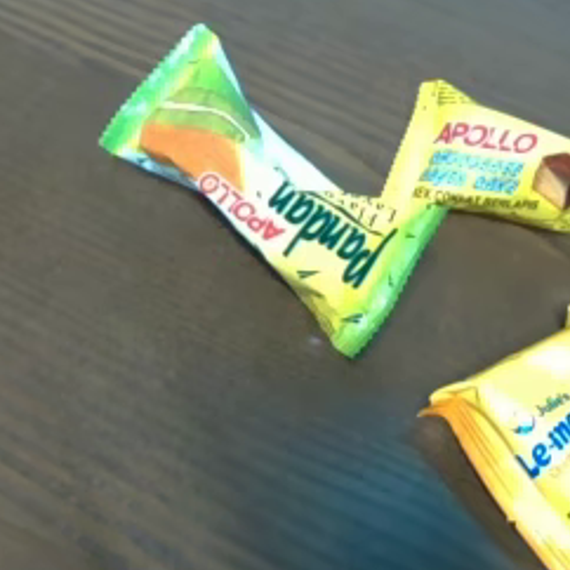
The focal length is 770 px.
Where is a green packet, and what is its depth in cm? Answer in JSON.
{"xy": [340, 241], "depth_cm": 24.0}
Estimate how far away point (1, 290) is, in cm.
24.5
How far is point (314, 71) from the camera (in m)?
0.342
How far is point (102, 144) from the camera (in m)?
0.290
